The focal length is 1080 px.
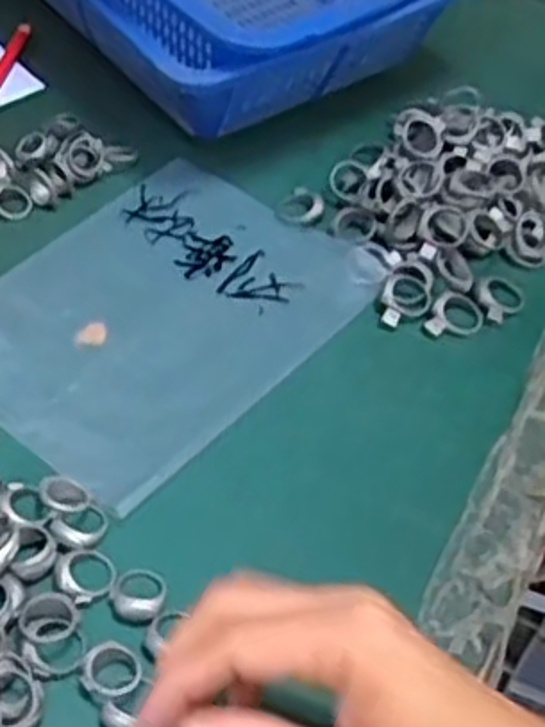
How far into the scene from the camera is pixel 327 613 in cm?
31.9

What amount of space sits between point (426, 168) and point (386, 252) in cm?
5.1

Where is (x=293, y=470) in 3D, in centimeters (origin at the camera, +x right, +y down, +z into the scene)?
(0.8, 4.6, 46.8)

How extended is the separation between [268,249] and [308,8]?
0.738ft

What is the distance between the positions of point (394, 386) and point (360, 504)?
0.072 meters

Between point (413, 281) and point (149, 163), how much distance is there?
17.1 centimetres

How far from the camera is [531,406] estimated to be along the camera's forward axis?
0.509 metres

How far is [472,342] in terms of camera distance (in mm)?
532

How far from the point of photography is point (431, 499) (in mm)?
471

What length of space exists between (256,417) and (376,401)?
0.058 meters

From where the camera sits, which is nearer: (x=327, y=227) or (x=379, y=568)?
(x=379, y=568)

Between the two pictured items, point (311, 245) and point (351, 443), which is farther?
point (311, 245)

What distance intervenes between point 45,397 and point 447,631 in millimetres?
202

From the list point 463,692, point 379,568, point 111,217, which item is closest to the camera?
point 463,692

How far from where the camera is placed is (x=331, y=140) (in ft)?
2.090

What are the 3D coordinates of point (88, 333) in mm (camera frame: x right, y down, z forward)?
(-90, -15, 519)

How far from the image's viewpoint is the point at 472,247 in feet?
1.829

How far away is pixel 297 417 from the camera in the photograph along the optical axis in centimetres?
49.2

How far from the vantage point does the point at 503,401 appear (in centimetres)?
51.0

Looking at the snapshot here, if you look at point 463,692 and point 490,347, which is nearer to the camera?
point 463,692

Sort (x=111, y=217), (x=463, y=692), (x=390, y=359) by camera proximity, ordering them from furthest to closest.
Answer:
(x=111, y=217) > (x=390, y=359) > (x=463, y=692)

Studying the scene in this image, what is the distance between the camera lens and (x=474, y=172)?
579mm

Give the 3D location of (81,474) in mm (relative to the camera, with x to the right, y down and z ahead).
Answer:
(-83, 48, 462)
